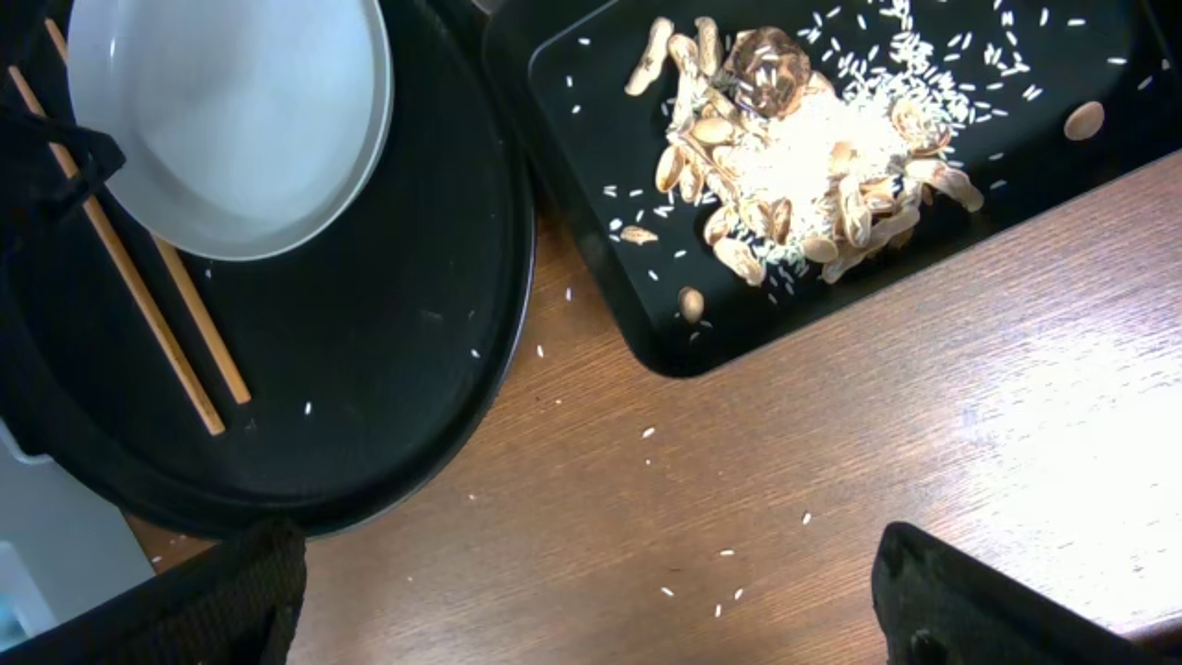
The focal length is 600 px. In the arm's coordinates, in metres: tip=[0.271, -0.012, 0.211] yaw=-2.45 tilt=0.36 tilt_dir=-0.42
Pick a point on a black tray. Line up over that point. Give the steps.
Black tray: pixel (591, 148)
Where the gripper would land: (654, 364)
Error right in the picture: about -0.034 m
Error up in the picture: about 0.103 m
Picture right, in the arm's axes = (cos(yaw), sin(yaw)) = (cos(-2.45), sin(-2.45)) = (-0.770, -0.638)
Picture up, in the arm's axes = (-sin(yaw), cos(yaw)) = (0.638, -0.770)
Move = error right * picture right + error up * picture up = -0.034 * (-0.770, -0.638) + 0.103 * (0.638, -0.770) = (0.092, -0.058) m
Goal = tip + move = (0.271, -0.012) + (0.092, -0.058) = (0.363, -0.070) m
Distance to move = sqrt(0.092^2 + (-0.058)^2) = 0.109 m
Lined up before moving (within 0.02 m)? 0.109 >= 0.02, so no
